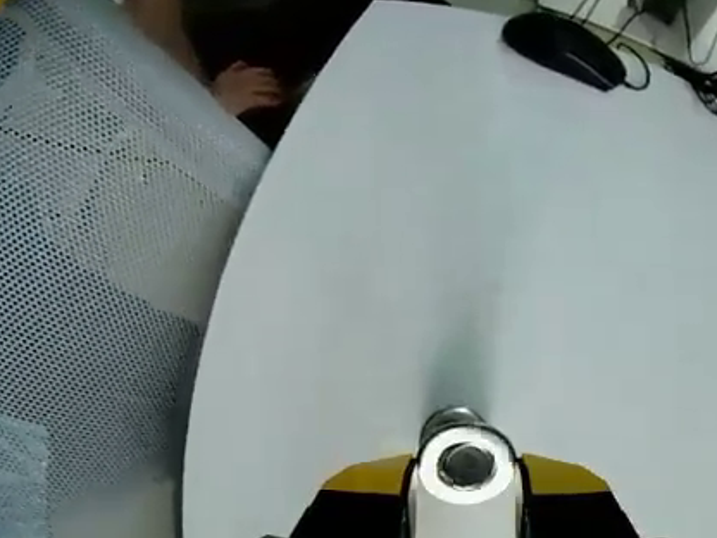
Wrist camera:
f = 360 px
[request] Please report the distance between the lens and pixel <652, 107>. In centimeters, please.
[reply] about 21.9 centimeters
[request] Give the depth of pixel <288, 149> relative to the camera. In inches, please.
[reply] about 9.9 inches
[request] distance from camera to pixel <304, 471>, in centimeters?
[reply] about 17.9 centimeters
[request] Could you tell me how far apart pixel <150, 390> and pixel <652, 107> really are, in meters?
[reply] about 0.456 meters
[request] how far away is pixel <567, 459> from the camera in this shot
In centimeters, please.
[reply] about 15.5 centimeters
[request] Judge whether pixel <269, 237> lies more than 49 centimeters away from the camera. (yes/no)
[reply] no
